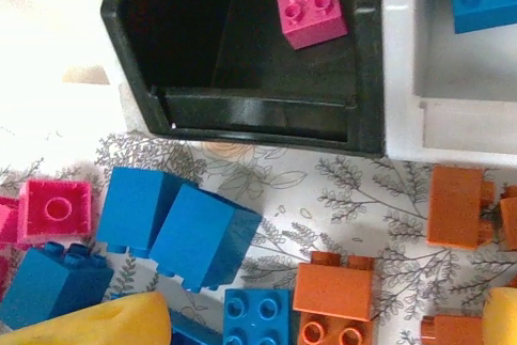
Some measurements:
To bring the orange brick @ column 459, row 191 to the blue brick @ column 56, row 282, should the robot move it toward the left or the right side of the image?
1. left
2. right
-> 1.
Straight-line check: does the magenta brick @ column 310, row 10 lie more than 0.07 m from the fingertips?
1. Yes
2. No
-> 1.
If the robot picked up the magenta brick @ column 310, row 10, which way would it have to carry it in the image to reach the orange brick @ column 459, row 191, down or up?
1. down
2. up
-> 1.
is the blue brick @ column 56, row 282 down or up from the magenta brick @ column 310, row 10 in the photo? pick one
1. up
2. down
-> 2.
